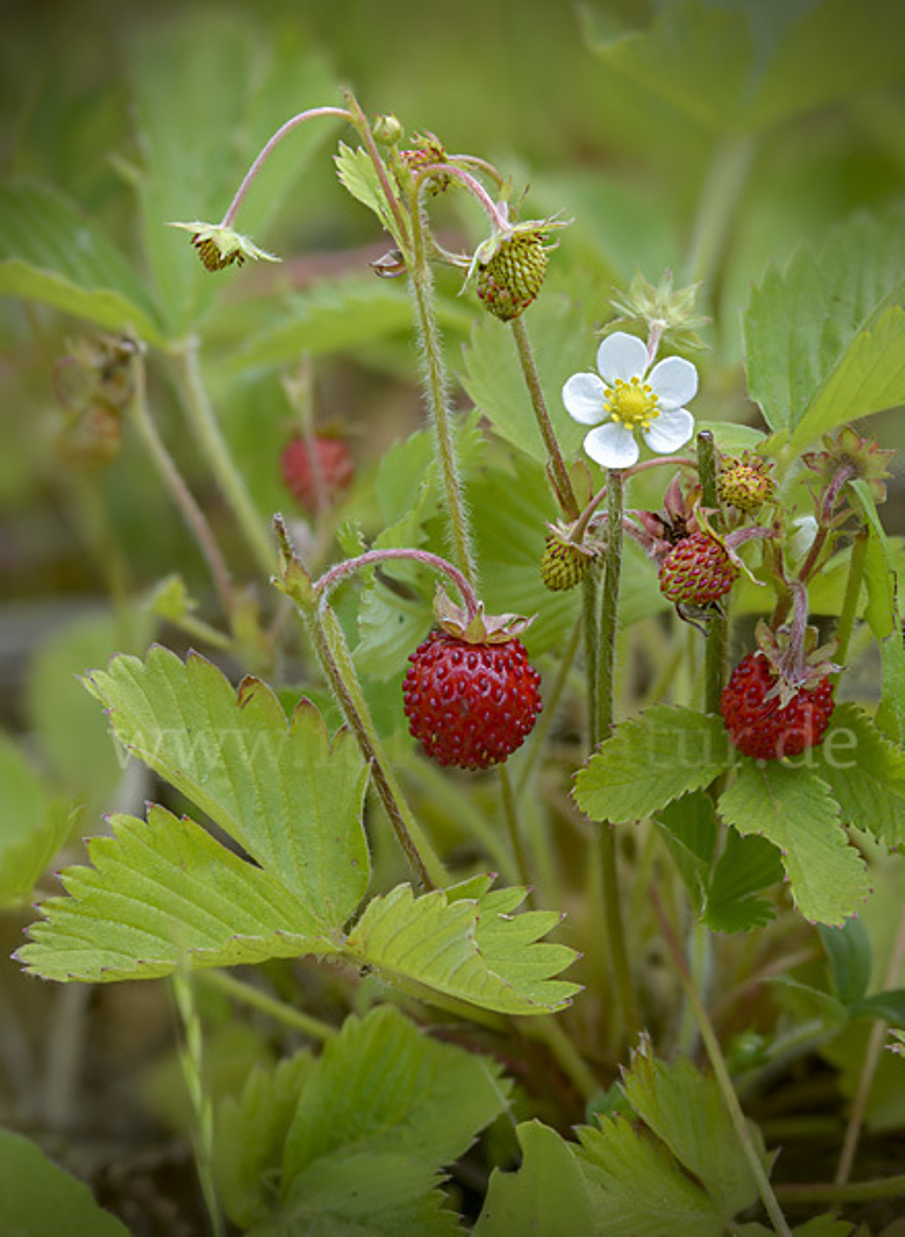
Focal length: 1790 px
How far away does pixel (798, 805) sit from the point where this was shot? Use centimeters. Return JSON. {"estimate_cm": 17.5}
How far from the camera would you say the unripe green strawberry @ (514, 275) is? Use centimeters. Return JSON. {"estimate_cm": 16.3}
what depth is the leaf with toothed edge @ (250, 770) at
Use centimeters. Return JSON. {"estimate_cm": 18.2}
